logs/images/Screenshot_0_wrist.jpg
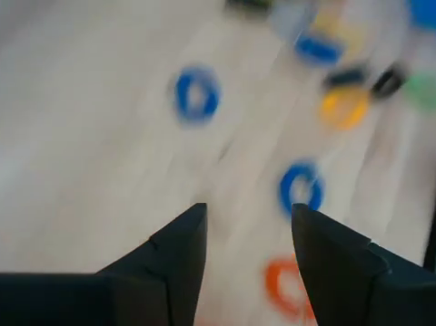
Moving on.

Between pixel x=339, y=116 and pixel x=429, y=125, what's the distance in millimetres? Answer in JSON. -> {"answer_mm": 127}
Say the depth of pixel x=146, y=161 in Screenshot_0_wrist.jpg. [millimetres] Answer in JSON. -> {"answer_mm": 274}
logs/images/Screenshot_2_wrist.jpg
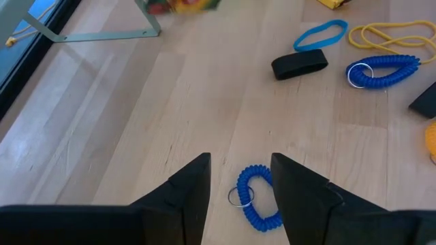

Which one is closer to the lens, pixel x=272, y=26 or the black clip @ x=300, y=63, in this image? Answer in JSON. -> {"answer": "black clip @ x=300, y=63"}
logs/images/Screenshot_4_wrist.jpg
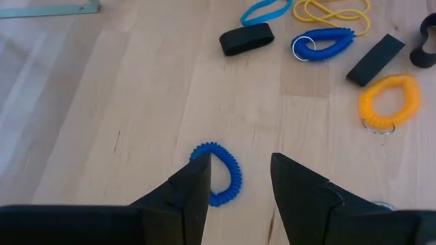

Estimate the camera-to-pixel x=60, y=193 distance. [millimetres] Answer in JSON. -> {"answer_mm": 222}
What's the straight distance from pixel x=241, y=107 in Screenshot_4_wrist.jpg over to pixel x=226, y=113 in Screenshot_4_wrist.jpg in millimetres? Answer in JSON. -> {"answer_mm": 16}
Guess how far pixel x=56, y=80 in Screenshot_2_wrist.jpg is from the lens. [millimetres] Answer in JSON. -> {"answer_mm": 357}
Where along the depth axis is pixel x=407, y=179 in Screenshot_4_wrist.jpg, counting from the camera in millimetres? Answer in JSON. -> {"answer_mm": 180}
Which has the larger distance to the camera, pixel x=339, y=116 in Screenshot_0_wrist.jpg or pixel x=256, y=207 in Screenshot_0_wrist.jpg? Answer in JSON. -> {"answer": "pixel x=339, y=116 in Screenshot_0_wrist.jpg"}
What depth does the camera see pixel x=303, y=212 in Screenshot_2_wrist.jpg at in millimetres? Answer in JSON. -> {"answer_mm": 73}
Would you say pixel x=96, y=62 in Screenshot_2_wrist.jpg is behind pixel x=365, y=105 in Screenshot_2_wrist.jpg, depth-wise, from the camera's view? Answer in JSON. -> {"answer": true}
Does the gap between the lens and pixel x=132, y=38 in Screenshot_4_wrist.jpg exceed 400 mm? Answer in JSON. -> {"answer": false}
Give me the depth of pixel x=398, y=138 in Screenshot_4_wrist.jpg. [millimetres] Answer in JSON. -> {"answer_mm": 191}
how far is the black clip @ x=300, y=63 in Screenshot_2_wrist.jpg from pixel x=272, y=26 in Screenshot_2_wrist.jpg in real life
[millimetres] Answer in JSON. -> {"answer_mm": 82}
